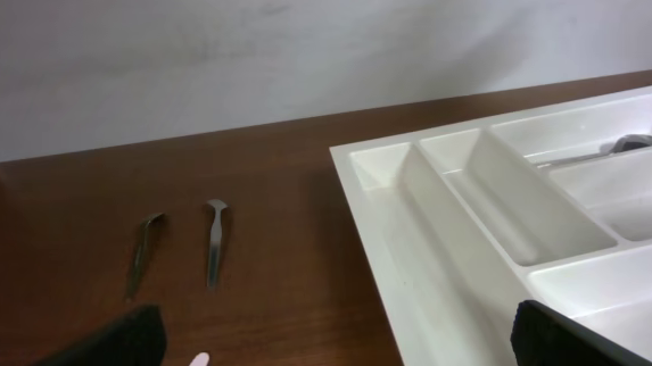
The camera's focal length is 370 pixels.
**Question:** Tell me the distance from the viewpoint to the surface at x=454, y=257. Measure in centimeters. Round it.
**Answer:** I'd estimate 32 centimeters.

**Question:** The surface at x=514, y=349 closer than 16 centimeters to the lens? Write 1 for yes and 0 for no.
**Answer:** 1

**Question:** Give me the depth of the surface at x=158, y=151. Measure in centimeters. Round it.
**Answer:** It's roughly 58 centimeters from the lens.

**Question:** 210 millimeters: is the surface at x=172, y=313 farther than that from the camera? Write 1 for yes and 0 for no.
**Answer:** 1

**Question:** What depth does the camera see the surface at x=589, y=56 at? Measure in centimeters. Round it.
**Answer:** That's 58 centimeters.

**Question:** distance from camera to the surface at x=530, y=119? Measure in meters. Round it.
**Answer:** Roughly 0.40 meters from the viewpoint.

